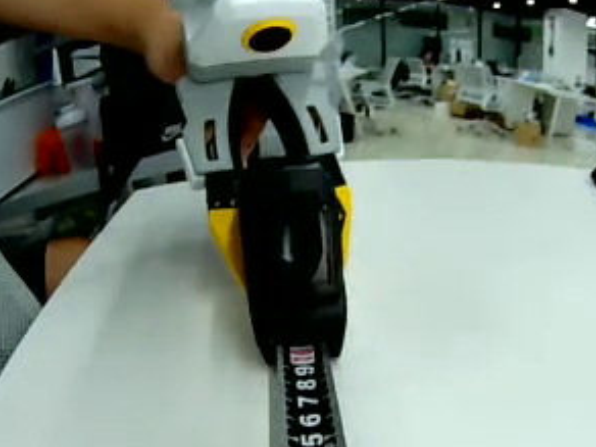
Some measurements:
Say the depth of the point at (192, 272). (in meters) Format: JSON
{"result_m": 0.286}
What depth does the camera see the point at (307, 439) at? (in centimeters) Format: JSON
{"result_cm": 13.4}
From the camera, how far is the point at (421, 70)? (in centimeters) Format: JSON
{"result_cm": 515.1}
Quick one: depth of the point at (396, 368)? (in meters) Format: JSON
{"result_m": 0.183}
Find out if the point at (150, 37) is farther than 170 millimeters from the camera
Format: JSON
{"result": true}
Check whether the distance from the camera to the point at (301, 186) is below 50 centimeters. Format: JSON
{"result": true}
